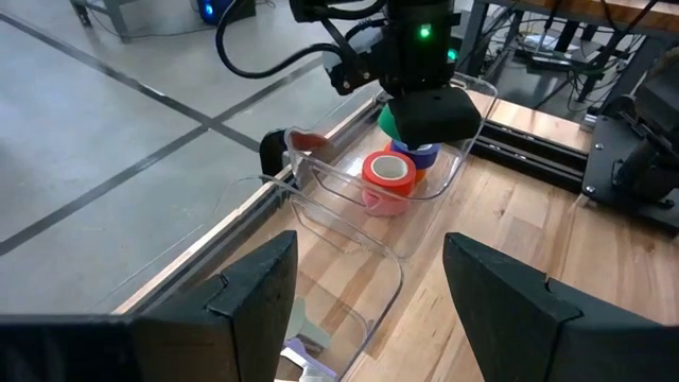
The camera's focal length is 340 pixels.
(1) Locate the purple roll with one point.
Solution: (425, 156)
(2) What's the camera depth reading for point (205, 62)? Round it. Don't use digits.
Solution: two hundred fifty-one centimetres
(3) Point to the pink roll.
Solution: (379, 202)
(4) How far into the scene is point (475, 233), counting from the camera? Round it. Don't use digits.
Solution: forty centimetres
